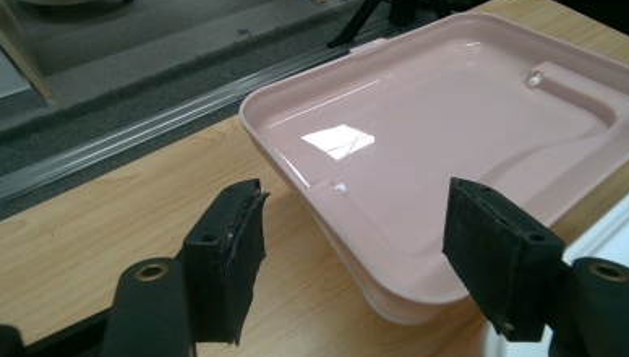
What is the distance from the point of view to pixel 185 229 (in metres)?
0.269

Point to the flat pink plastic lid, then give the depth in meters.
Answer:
(462, 145), 0.209 meters

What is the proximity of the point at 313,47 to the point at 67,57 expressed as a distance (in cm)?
92.0

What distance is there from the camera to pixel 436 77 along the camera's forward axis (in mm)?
251

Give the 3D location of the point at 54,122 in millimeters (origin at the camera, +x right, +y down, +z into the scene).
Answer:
(-830, -178, 1126)

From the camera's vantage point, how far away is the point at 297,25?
1481 mm

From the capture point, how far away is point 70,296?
0.775ft

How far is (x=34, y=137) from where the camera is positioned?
3.570 ft

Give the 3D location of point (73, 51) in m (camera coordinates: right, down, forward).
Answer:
(-0.907, -0.479, 1.335)

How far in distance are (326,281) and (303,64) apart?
1.194 metres

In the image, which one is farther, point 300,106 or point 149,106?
point 149,106

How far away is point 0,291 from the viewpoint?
0.776 feet

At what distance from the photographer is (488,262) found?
7.9 centimetres

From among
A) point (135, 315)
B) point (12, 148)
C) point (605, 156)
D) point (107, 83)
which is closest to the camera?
point (135, 315)

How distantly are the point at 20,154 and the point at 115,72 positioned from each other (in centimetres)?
41.8

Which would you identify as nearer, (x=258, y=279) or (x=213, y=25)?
(x=258, y=279)

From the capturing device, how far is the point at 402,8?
4.668 ft

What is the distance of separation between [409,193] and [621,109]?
0.143 m
